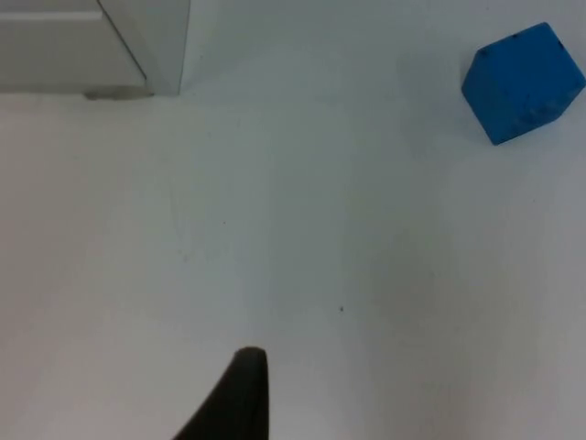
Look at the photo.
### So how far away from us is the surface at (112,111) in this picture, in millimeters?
425 mm

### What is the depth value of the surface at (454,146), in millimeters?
393 mm

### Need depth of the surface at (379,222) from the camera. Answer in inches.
15.0 in

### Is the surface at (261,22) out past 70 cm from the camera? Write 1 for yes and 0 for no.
0

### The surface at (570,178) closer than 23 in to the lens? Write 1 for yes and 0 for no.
1

